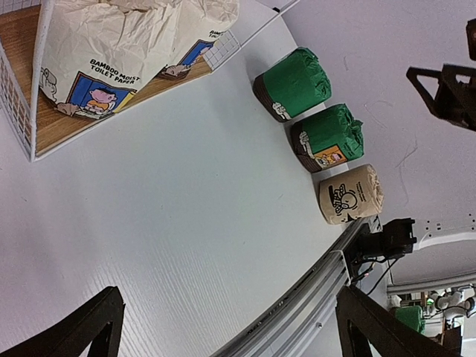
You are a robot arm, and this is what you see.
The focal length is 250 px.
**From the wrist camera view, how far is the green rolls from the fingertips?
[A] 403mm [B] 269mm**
A

